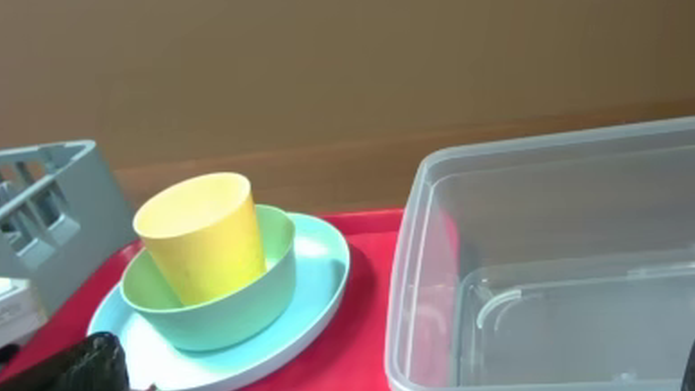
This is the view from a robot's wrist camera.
Estimate how far from the lens the yellow cup at (x=197, y=239) is. I need it in inches.
Answer:
13.5
Determine if the yellow cup at (x=197, y=239) is positioned left of the end effector. Write 1 for yes and 0 for no.
Answer:
1
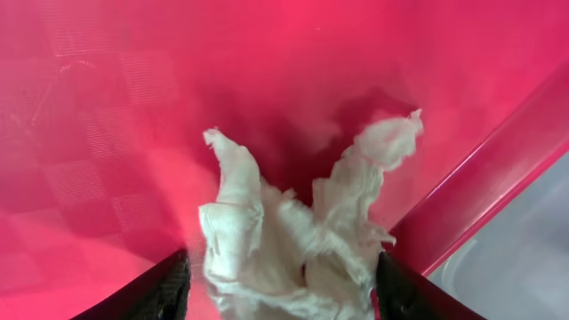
Estimate how far from the lens the crumpled white napkin at (x=293, y=244) is. I need it in inches.
Answer:
3.3
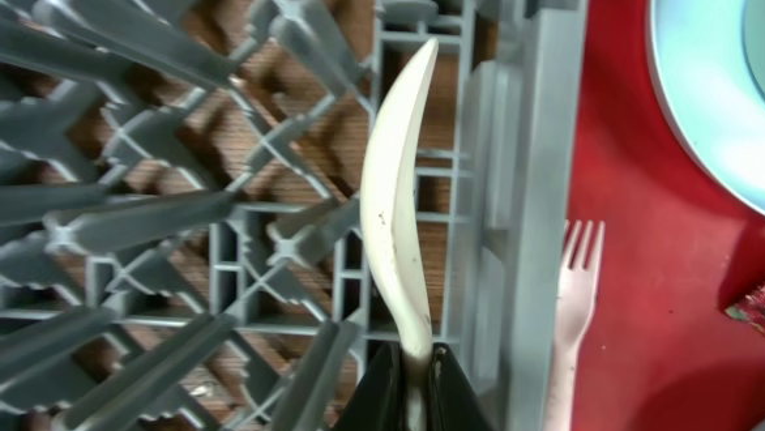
Estimate how far from the lens the white plastic spoon at (x=398, y=201) is. I need it in inches.
Answer:
3.7
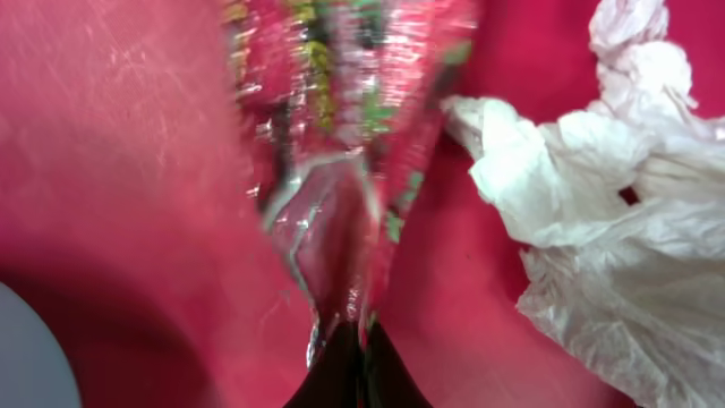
Estimate how far from the lens the wrapper at (x=339, y=170) is. I need it in inches.
Answer:
3.4
